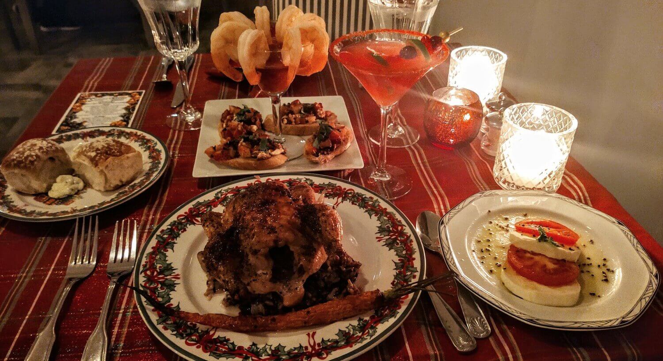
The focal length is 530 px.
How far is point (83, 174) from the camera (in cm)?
60.0
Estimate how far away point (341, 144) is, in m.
0.65
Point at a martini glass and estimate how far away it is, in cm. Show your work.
Location: (386, 87)
Edges: (384, 196), (388, 29)
Span in pixels = √((388 - 384)² + (196 - 29)²) = 167 px
Real span ≈ 18.8 cm
Distance = focal length · real span / span in pixels = 530 · 18.8 / 167 = 59.7 cm
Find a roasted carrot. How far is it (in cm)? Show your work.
Location: (297, 317)
Edges: (124, 285), (451, 275)
Span in pixels = √((451 - 124)² + (285 - 275)²) = 327 px
Real span ≈ 26.1 cm
Distance = focal length · real span / span in pixels = 530 · 26.1 / 327 = 42.3 cm
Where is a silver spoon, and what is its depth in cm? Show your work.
Location: (464, 295)
Edges: (420, 213), (484, 336)
Span in pixels = √((484 - 420)² + (336 - 213)²) = 139 px
Real span ≈ 11.8 cm
Distance = focal length · real span / span in pixels = 530 · 11.8 / 139 = 45.0 cm
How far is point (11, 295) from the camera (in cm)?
47.4
